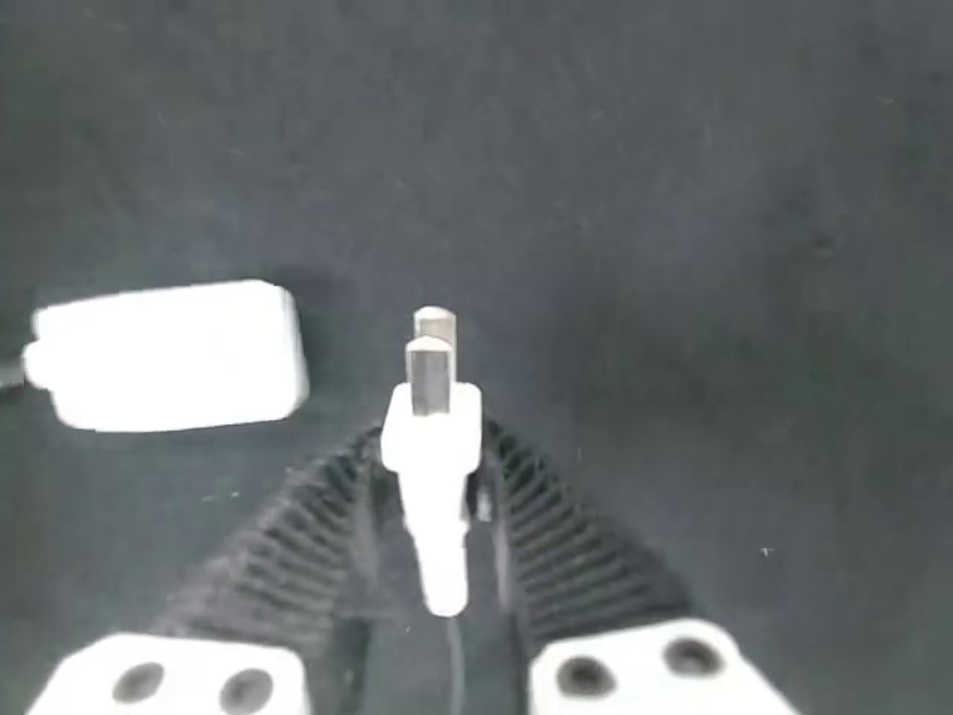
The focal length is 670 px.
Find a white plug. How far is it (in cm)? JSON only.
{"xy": [432, 438], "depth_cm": 11.3}
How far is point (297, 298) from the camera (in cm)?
16.8
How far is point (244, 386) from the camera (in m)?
0.151
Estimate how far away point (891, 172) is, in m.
0.173
